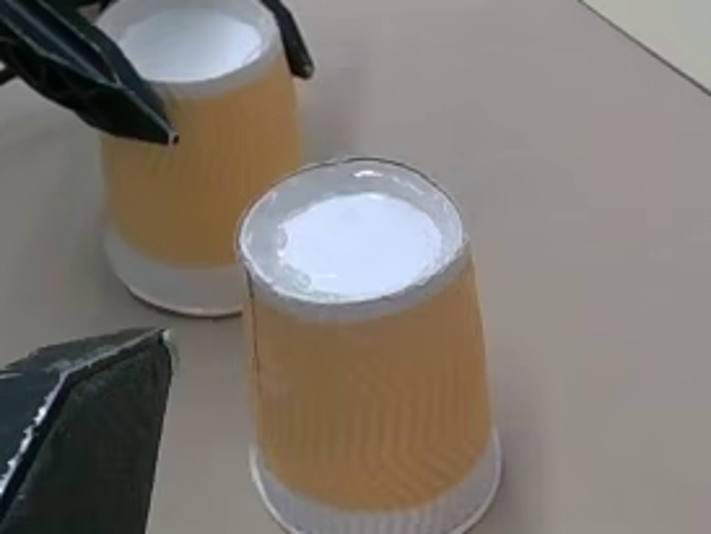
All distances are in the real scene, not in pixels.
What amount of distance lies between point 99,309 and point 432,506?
0.461 feet

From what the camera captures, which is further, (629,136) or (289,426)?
(629,136)

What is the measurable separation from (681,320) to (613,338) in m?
0.02

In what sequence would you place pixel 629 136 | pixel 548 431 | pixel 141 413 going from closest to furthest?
pixel 141 413, pixel 548 431, pixel 629 136

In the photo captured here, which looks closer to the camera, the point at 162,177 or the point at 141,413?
the point at 141,413

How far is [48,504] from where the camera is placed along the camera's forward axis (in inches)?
2.70

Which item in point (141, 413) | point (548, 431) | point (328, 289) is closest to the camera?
point (141, 413)

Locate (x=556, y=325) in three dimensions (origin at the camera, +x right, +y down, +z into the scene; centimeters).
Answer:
(6.5, 1.9, 32.8)

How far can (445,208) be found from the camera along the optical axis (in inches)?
9.63

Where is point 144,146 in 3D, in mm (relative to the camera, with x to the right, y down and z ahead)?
(-61, -35, 304)

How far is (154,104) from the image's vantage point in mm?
286

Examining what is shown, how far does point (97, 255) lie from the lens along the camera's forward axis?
364 millimetres

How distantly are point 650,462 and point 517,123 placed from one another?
0.18m

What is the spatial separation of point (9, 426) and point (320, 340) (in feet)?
0.53

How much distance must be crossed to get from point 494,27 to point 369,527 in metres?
0.30

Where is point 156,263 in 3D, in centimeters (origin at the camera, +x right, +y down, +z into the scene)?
(-6.2, -0.1, 32.7)

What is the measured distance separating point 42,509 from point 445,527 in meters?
0.21

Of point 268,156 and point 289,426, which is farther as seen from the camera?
point 268,156

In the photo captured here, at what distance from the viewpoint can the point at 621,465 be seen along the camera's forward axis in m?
0.28

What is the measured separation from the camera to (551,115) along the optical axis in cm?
42.4

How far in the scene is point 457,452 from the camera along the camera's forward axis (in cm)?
25.8

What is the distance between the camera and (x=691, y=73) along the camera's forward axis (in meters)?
0.45

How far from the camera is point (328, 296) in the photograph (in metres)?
0.23
